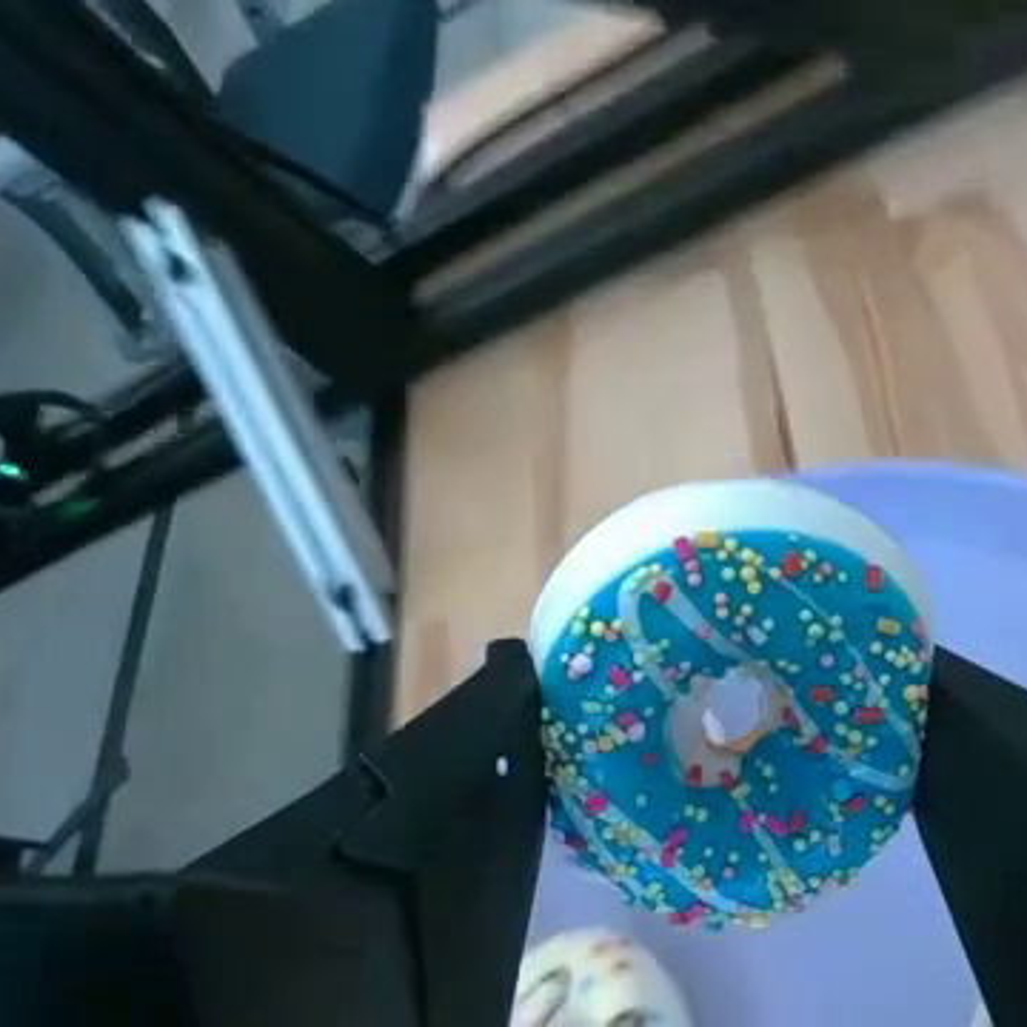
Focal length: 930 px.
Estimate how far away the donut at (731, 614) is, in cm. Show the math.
Actual size: about 4.7 cm
Opposite edges: (722, 482), (743, 924)
Size in the image = sqrt((743 - 722)^2 + (924 - 482)^2) = 442 px
Distance from the camera = focal length * actual size / size in the image = 930 * 4.7 / 442 = 9.9 cm
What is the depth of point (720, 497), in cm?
9.6
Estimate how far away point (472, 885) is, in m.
0.07
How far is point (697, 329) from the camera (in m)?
0.29
